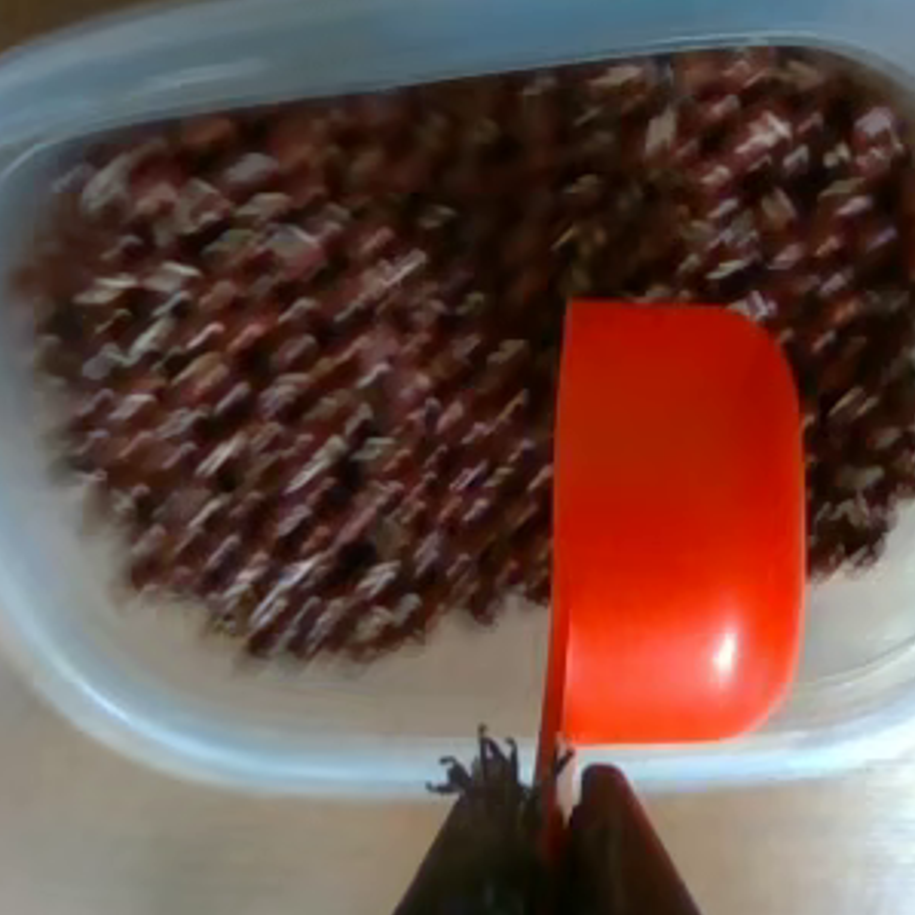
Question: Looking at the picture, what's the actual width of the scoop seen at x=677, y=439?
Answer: around 29 millimeters

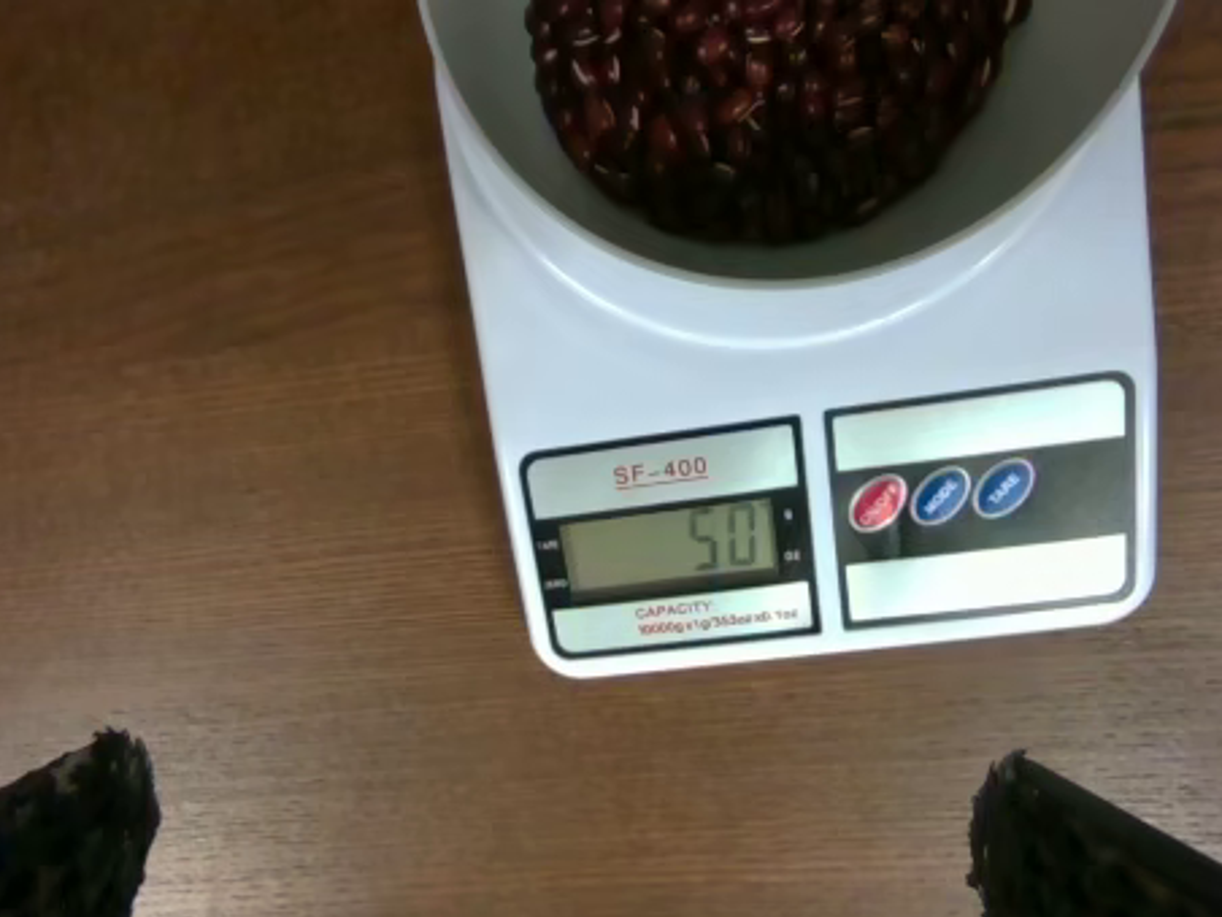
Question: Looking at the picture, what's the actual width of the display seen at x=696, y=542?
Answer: around 17 millimeters

